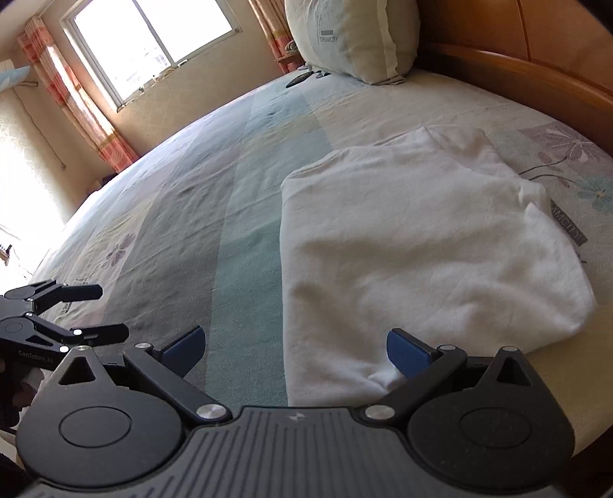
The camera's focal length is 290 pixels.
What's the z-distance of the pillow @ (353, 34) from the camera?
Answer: 47.7cm, roughly.
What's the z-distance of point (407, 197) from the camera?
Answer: 21.0cm, roughly.
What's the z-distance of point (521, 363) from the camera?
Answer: 6.6cm, roughly.
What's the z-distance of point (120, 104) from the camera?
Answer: 207.0cm, roughly.
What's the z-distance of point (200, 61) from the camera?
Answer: 191.3cm, roughly.
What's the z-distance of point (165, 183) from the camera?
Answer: 67.2cm, roughly.
